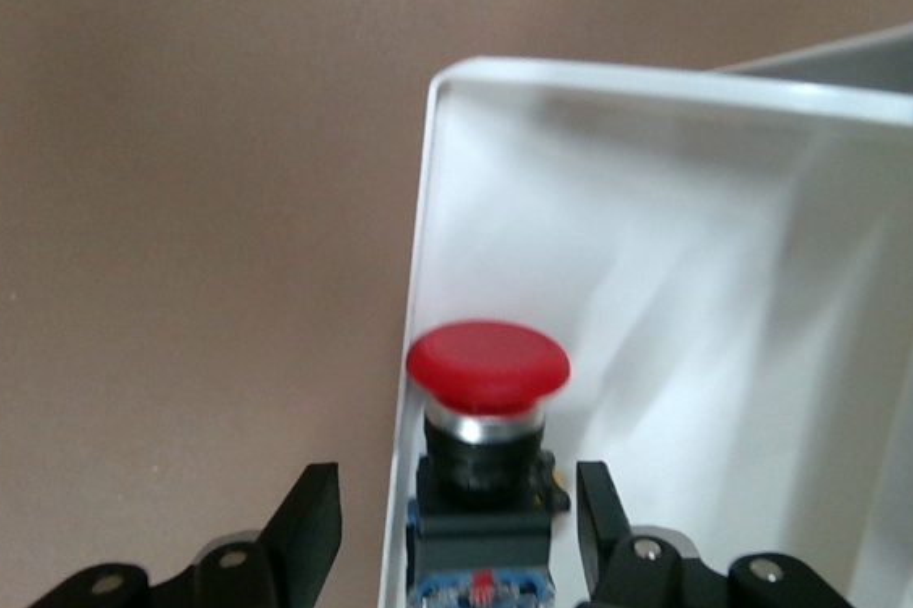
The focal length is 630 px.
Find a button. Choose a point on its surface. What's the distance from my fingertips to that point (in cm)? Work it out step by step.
Where the fingertips would meet: at (456, 489), depth ≈ 16.4 cm
Button: at (481, 366), depth ≈ 13.2 cm
Ahead = object depth - fingertip depth = 13.2 - 16.4 = -3.2 cm
Right of the fingertips ≈ 0.7 cm
Down from the fingertips ≈ -3.8 cm
Straight-line distance = √(ahead² + right² + down²) = √((-3.2)² + 0.7² + (-3.8)²) = 5.0 cm
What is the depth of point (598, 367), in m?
0.16
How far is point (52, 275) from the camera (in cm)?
29.9
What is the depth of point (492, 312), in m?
0.15
